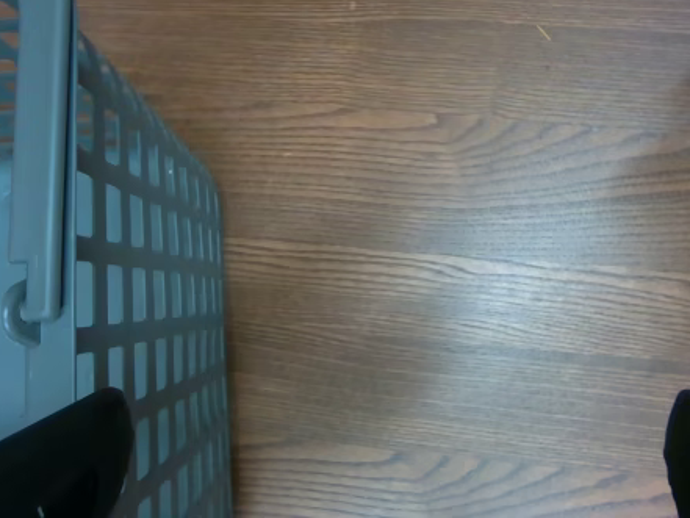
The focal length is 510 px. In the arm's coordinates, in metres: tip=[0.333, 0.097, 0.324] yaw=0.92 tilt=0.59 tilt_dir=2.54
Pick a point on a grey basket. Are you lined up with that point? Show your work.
Grey basket: pixel (57, 246)
Going straight down, the gripper lands at: (403, 333)
Gap right in the image ~ -0.111 m
Gap up in the image ~ 0.039 m
Image right, in the arm's axes = (cos(yaw), sin(yaw)) = (cos(0.92), sin(0.92)) = (0.606, 0.796)
Image up, in the arm's axes = (-sin(yaw), cos(yaw)) = (-0.796, 0.606)
Move = gap right * image right + gap up * image up = -0.111 * (0.606, 0.796) + 0.039 * (-0.796, 0.606) = (-0.098, -0.065) m
New position = tip + move = (0.333, 0.097) + (-0.098, -0.065) = (0.235, 0.032) m
Length of the move = sqrt((-0.098)**2 + (-0.065)**2) = 0.118 m
Lined up (within 0.02 m)? 0.118 >= 0.02, so no
